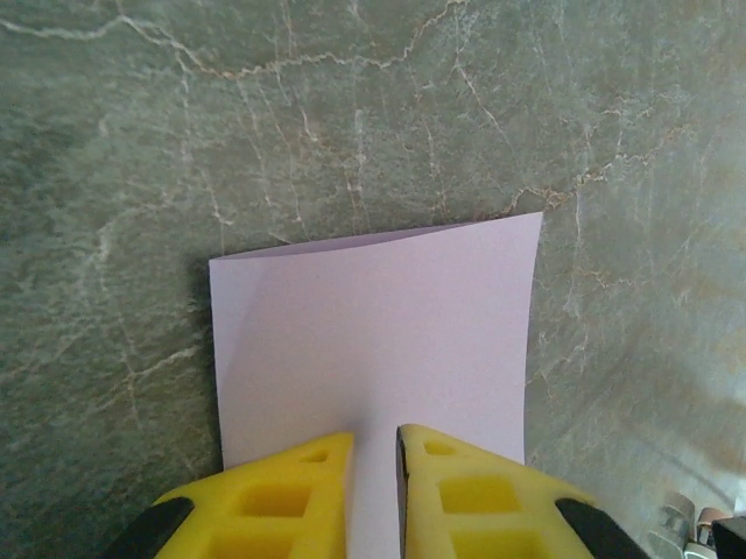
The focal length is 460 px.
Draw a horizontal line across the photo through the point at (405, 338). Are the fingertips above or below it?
below
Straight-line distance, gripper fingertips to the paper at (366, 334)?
24 mm
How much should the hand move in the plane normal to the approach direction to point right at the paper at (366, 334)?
2 mm to the left and 21 mm up
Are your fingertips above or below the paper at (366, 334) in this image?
below
